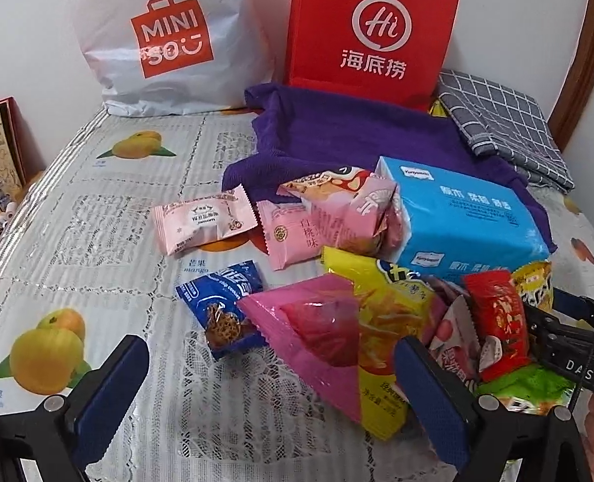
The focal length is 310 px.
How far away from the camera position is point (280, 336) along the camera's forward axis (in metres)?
0.14

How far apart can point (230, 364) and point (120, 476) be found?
90mm

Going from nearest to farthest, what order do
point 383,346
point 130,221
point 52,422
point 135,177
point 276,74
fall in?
point 52,422
point 383,346
point 130,221
point 135,177
point 276,74

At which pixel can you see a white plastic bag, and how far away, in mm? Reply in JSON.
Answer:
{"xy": [163, 27], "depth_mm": 269}

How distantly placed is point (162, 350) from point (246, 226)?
0.10m

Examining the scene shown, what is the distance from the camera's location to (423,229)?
0.586 ft

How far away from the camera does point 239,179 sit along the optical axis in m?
0.24

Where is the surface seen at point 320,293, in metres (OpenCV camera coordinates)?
(0.011, 0.025, 0.147)

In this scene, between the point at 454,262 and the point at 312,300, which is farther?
the point at 454,262

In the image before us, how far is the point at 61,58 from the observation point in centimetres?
35.1

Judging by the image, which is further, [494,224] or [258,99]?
[258,99]

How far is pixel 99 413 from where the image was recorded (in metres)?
0.06

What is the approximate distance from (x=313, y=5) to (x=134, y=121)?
0.28 m

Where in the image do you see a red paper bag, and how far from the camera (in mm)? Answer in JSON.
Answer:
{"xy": [372, 17], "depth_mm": 312}

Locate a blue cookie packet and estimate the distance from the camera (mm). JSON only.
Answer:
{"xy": [223, 305], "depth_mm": 165}

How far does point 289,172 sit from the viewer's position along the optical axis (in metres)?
0.24

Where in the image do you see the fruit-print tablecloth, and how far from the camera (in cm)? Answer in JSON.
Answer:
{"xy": [89, 216], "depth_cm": 21.2}

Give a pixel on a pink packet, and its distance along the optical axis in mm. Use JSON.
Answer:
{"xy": [312, 330], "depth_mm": 141}

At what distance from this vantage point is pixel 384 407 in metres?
0.13

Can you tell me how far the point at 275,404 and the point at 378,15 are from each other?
1.418 feet

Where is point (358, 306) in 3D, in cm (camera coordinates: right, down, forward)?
(2.9, 3.0, 13.9)

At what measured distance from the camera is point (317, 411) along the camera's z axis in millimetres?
143
